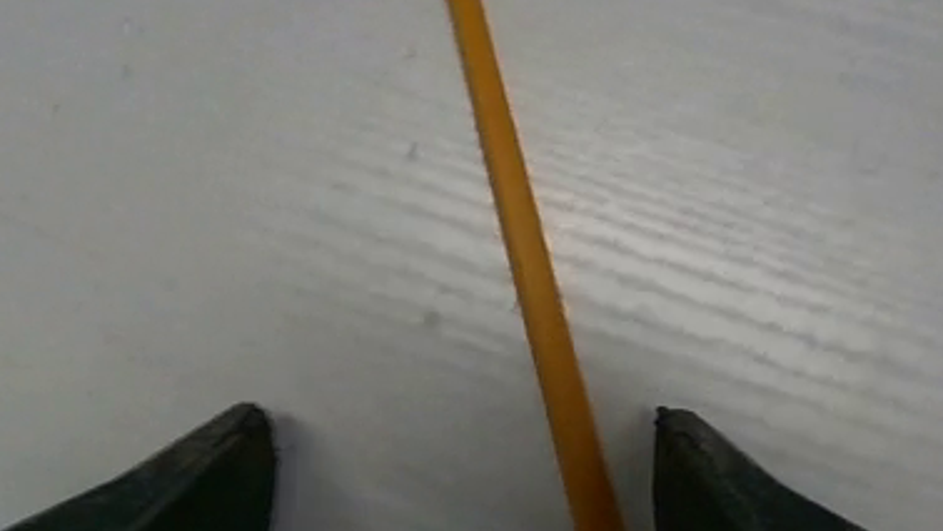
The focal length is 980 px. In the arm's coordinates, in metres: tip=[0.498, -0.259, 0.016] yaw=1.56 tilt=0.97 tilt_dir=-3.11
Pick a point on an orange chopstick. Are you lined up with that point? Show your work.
Orange chopstick: at (594, 509)
Going straight down, the gripper lands at: (462, 430)
Offset right in the picture ≈ 0.020 m
Offset up in the picture ≈ -0.012 m
Picture right, in the arm's axes = (cos(yaw), sin(yaw)) = (cos(1.56), sin(1.56)) = (0.011, 1.000)
Picture up, in the arm's axes = (-sin(yaw), cos(yaw)) = (-1.000, 0.011)
Move = offset right · picture right + offset up · picture up = 0.020 · (0.011, 1.000) + (-0.012) · (-1.000, 0.011) = (0.012, 0.020) m
Goal = tip + move = (0.498, -0.259) + (0.012, 0.020) = (0.510, -0.239) m
Distance to move = √(0.012² + 0.020²) = 0.023 m
Lined up (within 0.02 m)? 0.023 ≥ 0.02, so no
